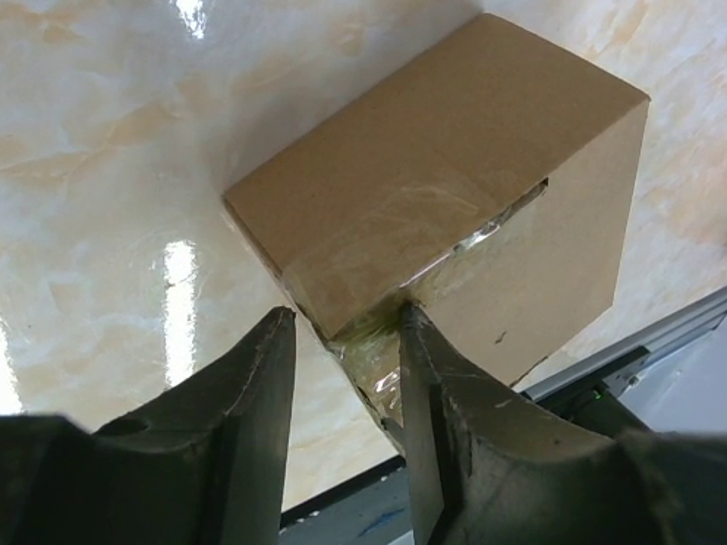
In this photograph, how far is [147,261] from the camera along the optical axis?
0.163 m

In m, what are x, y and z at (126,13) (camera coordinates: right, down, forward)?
(-0.051, -0.055, 0.118)

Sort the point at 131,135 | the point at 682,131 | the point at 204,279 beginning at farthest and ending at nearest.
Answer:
the point at 682,131 > the point at 204,279 > the point at 131,135

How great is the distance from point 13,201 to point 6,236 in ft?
0.033

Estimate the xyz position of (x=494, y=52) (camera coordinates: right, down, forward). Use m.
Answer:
(0.037, -0.063, 0.162)

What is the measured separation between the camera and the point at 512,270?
16.0 cm

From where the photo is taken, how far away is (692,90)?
29.3cm

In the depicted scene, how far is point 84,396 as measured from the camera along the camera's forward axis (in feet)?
0.601

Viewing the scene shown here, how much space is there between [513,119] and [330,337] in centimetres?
7.3

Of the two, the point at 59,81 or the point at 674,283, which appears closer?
the point at 59,81

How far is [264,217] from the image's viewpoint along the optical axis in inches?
5.99

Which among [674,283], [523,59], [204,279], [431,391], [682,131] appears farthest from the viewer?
[674,283]

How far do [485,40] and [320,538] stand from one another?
1.086 feet

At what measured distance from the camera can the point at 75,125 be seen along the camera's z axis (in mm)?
126

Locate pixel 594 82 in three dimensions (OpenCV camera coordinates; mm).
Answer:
(59, -49, 147)

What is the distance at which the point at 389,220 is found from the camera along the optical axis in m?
0.143

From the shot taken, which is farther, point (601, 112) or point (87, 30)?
point (601, 112)

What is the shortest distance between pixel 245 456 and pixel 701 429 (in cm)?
85.8

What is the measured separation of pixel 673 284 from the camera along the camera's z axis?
0.508 meters

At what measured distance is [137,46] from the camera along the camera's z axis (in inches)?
4.85

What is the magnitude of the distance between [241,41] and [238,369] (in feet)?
0.273

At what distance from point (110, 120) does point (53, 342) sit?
0.071 meters

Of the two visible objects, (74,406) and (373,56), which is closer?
(373,56)
